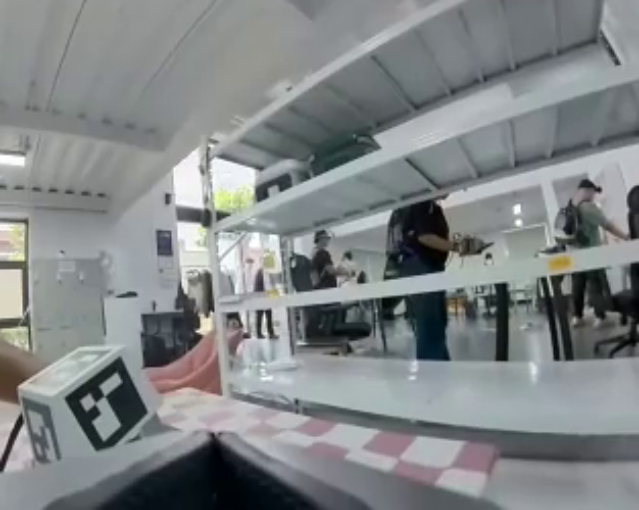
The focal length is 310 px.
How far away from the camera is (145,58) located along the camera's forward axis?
1.924m

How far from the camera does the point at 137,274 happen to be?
4290 millimetres

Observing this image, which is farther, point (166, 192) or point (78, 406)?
point (166, 192)

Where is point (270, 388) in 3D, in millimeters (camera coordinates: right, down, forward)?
(-192, 587, 1274)

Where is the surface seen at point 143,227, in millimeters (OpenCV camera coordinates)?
(-2858, -510, 4523)

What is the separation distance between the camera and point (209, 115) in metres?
2.622

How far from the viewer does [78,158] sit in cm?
282.6

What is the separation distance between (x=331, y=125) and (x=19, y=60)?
2.309 meters

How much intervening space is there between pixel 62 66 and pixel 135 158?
1716 millimetres

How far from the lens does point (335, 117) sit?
1.591m

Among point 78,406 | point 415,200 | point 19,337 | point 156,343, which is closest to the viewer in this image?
point 78,406

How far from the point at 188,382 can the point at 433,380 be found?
1361 mm

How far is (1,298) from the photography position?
261.9cm

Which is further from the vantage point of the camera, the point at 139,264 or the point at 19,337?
the point at 139,264

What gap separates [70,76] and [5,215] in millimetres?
2683

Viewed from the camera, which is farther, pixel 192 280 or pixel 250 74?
pixel 192 280

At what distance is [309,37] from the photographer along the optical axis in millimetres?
1997

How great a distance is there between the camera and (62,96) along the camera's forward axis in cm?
189.7

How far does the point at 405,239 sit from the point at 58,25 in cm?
286.6

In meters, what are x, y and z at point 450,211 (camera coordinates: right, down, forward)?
(2.955, -0.985, 7.142)

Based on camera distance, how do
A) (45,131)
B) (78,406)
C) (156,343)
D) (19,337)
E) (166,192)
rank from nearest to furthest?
(78,406), (45,131), (19,337), (156,343), (166,192)

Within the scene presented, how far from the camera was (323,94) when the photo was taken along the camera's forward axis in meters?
1.374

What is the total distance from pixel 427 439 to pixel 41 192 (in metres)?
5.023
